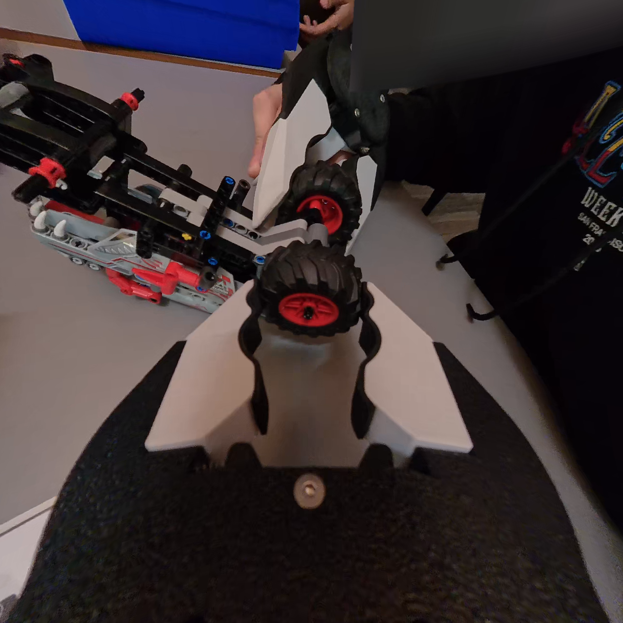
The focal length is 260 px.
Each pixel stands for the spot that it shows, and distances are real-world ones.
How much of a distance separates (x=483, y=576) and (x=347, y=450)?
0.141 meters

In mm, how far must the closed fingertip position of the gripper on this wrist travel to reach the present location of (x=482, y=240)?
211

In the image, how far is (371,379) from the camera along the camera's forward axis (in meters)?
0.078

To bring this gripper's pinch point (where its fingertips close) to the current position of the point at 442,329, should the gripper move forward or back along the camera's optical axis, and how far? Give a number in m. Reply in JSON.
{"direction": "forward", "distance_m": 0.090}

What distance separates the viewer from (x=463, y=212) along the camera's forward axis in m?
1.677

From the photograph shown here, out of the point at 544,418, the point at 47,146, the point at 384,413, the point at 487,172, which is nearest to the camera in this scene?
the point at 384,413

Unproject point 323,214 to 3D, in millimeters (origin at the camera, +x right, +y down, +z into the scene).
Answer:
(7, -61, 164)

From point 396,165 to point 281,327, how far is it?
0.276m

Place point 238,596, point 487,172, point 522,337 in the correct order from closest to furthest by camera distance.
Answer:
point 238,596 → point 522,337 → point 487,172

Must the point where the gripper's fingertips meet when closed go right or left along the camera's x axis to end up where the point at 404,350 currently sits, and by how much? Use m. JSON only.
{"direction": "right", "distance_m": 0.032}

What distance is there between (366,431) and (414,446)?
1.6cm

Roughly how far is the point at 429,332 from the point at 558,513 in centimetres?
19.8

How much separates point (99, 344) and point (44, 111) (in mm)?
122

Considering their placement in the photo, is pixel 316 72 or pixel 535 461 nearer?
pixel 535 461

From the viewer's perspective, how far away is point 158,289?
6.63 inches

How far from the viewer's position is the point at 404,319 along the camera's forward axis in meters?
0.104

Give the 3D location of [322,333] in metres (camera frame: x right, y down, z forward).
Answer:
(0.006, 0.011, 0.138)

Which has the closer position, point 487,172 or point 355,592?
point 355,592

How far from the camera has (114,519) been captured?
49 millimetres

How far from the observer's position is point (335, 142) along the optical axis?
206mm

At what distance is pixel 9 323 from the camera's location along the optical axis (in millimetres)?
158

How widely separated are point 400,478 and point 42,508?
174 millimetres

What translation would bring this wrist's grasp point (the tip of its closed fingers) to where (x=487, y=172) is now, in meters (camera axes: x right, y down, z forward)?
(0.204, -0.147, 0.151)

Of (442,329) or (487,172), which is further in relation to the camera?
(487,172)

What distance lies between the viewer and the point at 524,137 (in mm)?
231

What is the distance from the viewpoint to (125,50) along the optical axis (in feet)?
1.108

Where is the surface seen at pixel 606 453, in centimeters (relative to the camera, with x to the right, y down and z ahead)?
(21.2, 10.2, 18.8)
